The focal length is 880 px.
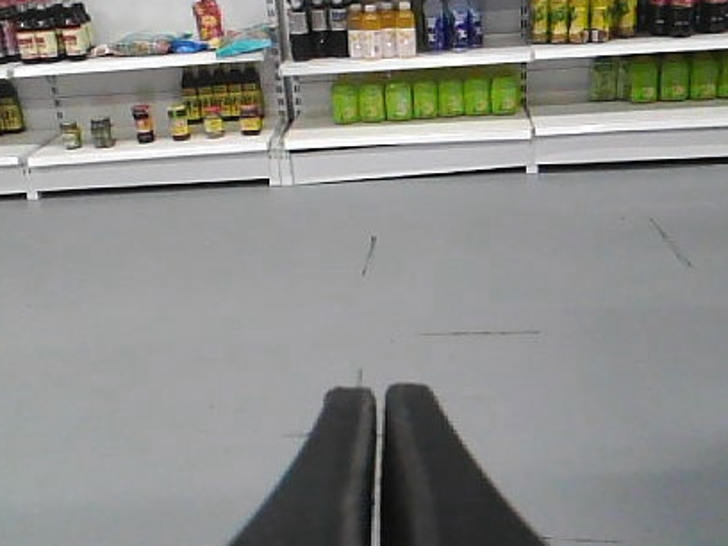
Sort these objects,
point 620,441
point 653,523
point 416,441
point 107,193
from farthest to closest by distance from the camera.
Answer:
point 107,193 > point 620,441 > point 653,523 > point 416,441

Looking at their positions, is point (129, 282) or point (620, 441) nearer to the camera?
point (620, 441)

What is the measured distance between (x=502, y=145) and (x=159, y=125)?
133.5 centimetres

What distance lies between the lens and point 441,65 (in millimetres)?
3063

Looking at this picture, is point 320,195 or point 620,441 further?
point 320,195

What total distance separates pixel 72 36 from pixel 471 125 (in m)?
1.48

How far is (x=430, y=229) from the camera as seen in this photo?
2.72m

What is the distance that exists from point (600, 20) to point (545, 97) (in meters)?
0.45

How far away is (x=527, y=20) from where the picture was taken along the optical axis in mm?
3282

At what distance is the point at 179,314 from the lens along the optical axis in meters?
2.31

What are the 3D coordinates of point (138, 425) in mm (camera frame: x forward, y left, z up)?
(1852, 467, -315)

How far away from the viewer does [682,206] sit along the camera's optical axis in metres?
2.75

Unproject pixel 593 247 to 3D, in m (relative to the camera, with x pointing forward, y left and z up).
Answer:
(2.500, -0.650, 0.073)

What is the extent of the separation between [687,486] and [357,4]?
2212 millimetres

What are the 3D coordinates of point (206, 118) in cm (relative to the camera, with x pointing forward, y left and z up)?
(328.0, 59.2, 57.8)

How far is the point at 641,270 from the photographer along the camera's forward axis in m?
2.35

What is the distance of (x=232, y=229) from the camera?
2.84m

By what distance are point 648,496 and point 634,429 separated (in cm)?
19.7

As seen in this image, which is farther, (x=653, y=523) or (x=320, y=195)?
(x=320, y=195)

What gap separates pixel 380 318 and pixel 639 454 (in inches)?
30.19

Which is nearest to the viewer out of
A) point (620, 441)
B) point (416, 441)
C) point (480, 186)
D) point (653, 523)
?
point (416, 441)

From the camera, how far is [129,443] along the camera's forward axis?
70.64 inches

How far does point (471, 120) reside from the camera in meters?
3.25
